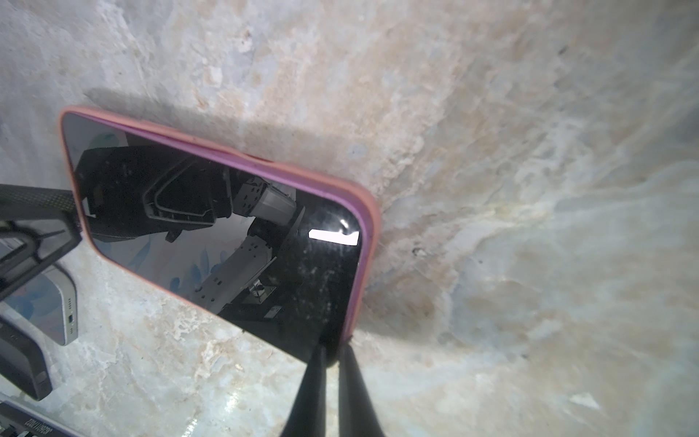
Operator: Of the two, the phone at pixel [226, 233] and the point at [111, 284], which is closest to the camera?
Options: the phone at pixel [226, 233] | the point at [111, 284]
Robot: the phone at pixel [226, 233]
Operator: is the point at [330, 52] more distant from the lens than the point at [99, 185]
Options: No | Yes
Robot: No
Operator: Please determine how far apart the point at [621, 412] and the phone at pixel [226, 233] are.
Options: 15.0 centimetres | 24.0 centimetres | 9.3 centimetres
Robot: 15.0 centimetres
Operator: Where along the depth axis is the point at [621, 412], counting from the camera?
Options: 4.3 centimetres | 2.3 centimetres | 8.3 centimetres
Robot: 8.3 centimetres
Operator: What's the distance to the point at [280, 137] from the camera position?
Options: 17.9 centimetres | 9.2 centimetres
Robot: 9.2 centimetres
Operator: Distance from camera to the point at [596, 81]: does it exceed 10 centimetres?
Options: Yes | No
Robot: No
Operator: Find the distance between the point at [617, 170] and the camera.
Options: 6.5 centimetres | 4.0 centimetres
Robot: 6.5 centimetres
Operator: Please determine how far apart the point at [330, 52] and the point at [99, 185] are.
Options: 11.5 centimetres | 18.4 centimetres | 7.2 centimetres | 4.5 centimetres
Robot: 11.5 centimetres
